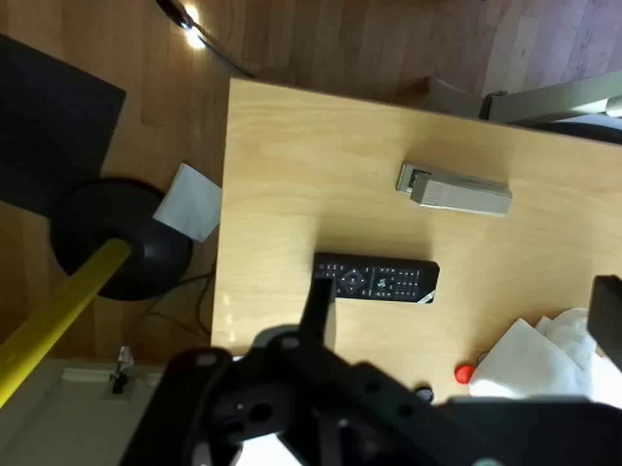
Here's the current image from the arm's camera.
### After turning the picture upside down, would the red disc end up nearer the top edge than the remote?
Yes.

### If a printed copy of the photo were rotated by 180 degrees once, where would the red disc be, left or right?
Left.

